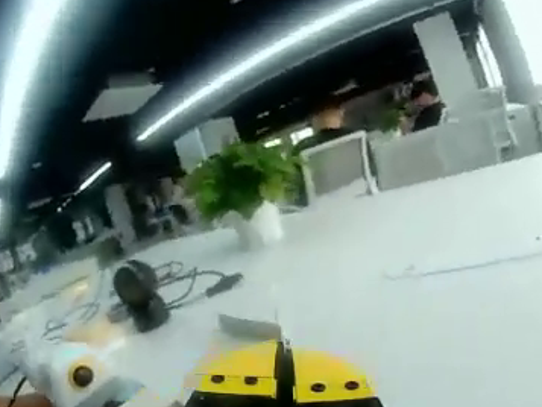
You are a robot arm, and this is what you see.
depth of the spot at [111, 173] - 4.79 metres
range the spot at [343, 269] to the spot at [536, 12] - 3.32 metres
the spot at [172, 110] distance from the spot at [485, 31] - 4.87 metres
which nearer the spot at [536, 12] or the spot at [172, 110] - the spot at [536, 12]
